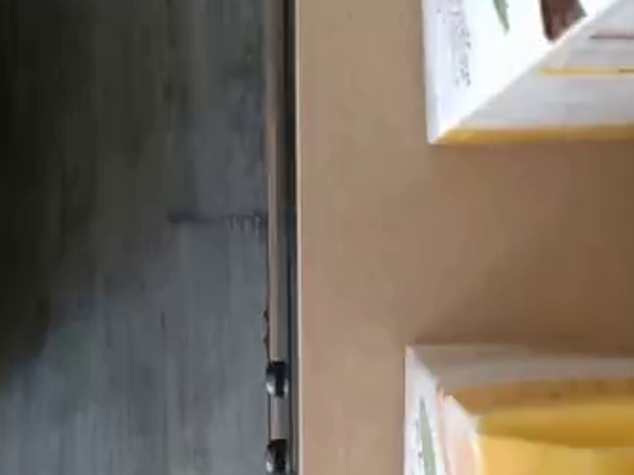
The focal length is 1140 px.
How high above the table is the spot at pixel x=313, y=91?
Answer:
Its height is 0.000 m.
